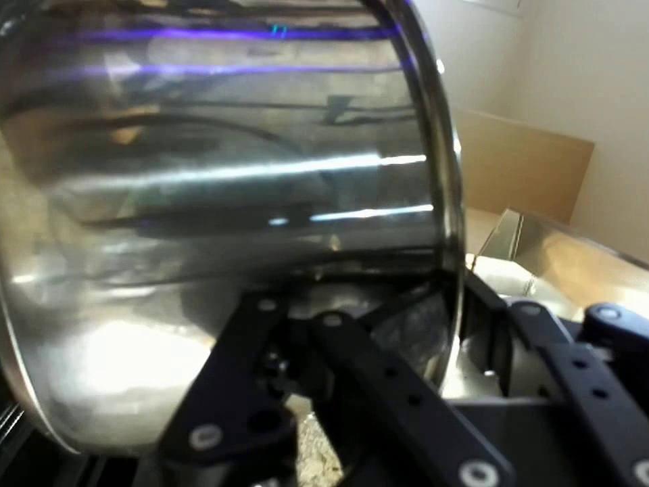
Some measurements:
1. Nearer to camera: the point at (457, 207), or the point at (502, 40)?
point at (457, 207)
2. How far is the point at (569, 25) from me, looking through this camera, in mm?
2152
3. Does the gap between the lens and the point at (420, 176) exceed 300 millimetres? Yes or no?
no
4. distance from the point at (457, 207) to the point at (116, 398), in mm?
109
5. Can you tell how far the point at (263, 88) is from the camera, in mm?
137
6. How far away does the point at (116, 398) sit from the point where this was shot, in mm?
140
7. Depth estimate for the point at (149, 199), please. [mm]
130
